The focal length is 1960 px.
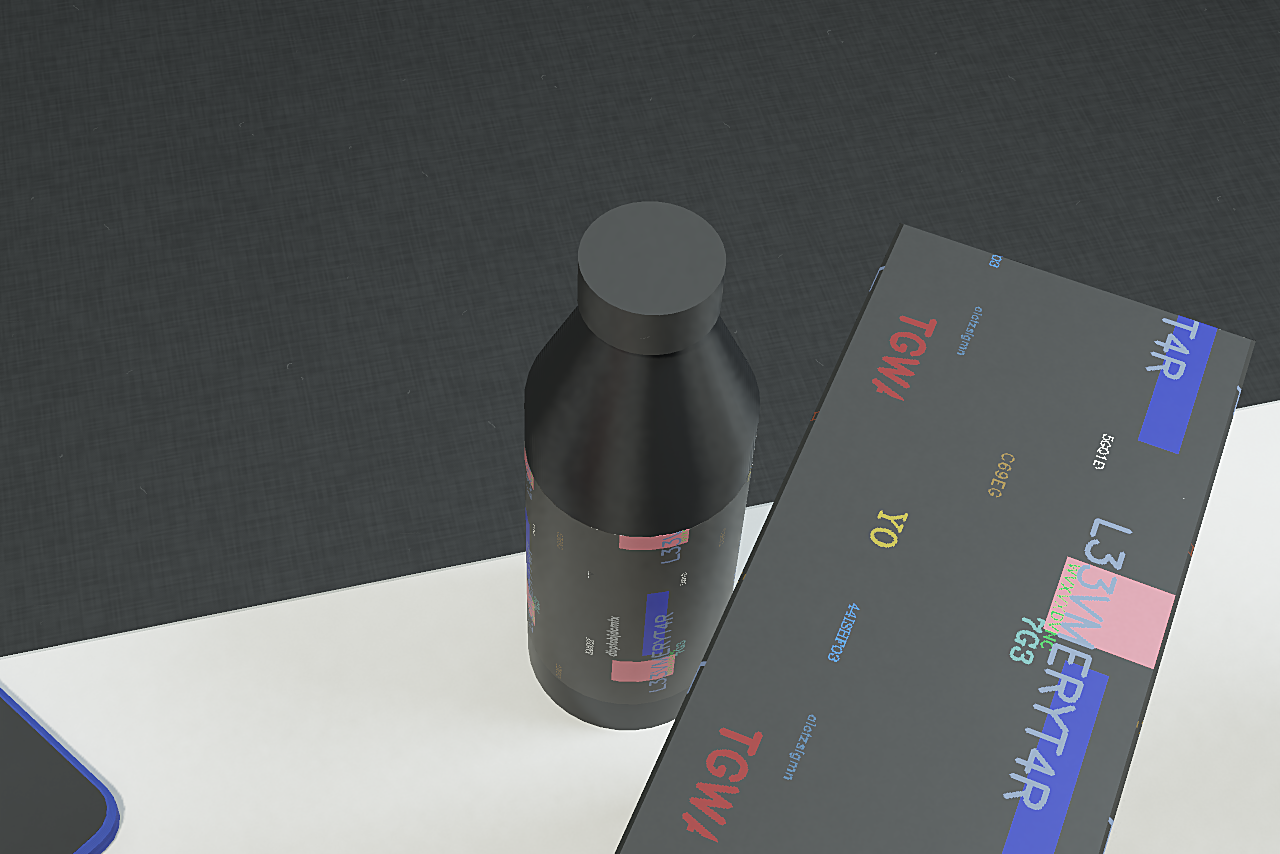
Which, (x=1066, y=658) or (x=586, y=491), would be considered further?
(x=586, y=491)

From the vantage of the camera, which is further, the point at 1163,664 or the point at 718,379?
the point at 1163,664

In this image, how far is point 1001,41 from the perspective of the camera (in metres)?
1.598

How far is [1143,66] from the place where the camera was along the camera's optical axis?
1588 mm

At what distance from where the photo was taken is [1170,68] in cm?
158.8

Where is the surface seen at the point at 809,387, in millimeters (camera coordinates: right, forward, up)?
(120, 1387, 28)

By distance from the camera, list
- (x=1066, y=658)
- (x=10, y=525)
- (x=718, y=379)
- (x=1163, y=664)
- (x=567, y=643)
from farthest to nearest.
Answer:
(x=10, y=525)
(x=1163, y=664)
(x=567, y=643)
(x=718, y=379)
(x=1066, y=658)

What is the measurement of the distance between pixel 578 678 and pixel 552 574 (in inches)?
1.68

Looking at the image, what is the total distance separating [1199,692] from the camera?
524 mm

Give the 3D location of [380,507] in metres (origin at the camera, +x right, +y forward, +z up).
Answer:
(-0.174, 1.315, -0.054)

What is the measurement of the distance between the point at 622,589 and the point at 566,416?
54 mm

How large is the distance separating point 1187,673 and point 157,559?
890 mm

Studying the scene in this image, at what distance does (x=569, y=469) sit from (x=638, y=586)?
0.139 ft

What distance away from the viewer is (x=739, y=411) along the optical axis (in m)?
0.423

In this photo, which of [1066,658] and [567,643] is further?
[567,643]

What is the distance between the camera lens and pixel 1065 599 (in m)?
0.290

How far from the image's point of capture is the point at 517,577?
536mm

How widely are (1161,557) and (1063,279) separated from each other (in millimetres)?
55

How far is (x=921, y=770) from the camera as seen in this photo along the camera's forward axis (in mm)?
273

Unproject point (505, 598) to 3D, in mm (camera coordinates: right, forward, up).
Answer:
(-37, 532, -47)

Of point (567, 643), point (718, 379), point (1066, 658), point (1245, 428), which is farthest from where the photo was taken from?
point (1245, 428)

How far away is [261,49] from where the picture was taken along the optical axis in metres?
1.559

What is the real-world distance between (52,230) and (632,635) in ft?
3.554
